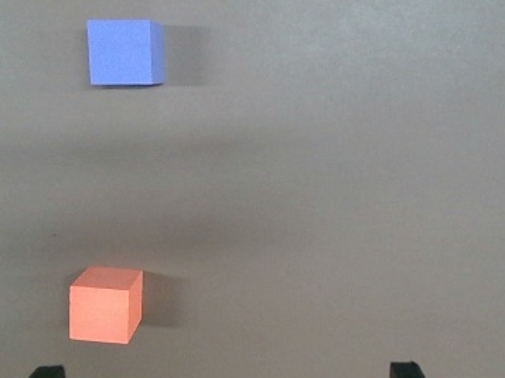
When handing tools across in bottom-to-top image order, which of the orange block at (106, 295) or the blue block at (125, 47) passes over first?

the orange block

Moving the blue block at (125, 47) which way, left or right, would make it less off-centre in the picture?

right

